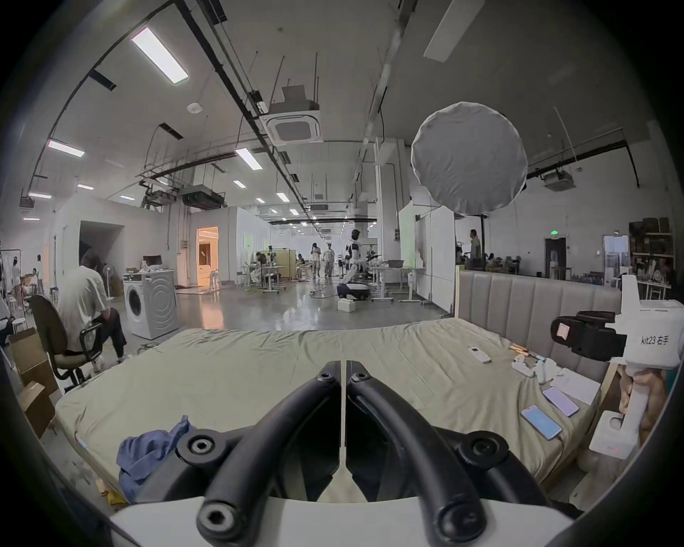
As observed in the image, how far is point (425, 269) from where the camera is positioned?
4033mm

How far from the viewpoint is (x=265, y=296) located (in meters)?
5.164

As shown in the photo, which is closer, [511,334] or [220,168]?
[511,334]

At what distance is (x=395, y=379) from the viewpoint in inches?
26.55

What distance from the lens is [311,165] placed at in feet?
25.055

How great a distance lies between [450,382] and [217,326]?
10.189 ft

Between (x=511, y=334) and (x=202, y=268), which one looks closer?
(x=511, y=334)

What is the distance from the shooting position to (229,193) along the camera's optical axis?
23.638ft

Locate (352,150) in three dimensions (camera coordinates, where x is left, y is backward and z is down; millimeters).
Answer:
(-379, -6686, -4664)

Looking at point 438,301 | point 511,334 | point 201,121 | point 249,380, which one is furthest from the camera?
point 201,121

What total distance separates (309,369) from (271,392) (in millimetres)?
200

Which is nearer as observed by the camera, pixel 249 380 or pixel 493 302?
pixel 249 380

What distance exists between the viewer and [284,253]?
7.594 m

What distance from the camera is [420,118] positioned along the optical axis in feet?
15.200

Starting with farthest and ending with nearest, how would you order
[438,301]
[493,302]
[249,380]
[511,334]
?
[438,301], [493,302], [511,334], [249,380]

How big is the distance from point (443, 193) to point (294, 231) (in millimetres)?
7295

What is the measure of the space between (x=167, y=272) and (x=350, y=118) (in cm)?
608.5

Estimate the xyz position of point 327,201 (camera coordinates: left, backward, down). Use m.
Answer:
(0.644, -8.644, -3.238)

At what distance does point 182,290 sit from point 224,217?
311.0 centimetres

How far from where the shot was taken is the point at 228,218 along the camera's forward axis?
667.4 centimetres

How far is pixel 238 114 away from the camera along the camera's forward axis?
13.291 ft

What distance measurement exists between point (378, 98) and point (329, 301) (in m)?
4.576

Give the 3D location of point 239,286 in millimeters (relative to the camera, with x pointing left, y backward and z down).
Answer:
(3645, -6599, 418)
